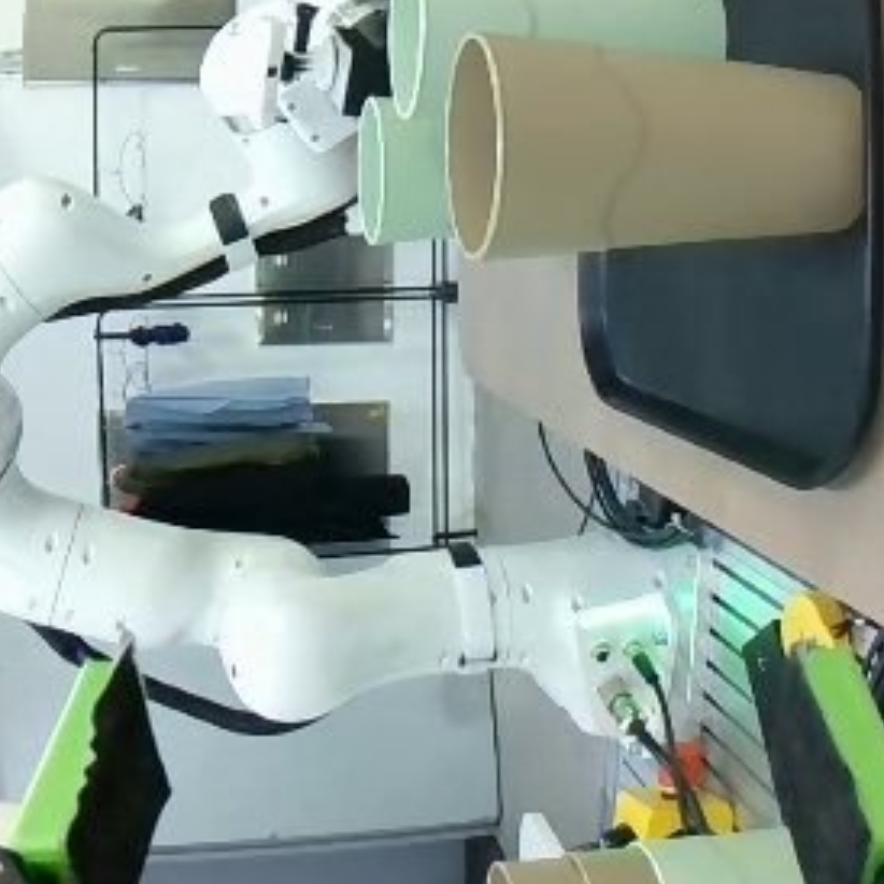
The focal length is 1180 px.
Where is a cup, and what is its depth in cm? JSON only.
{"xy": [588, 146], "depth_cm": 40.3}
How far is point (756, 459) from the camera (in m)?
0.525
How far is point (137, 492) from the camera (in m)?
4.356
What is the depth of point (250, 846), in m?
4.942
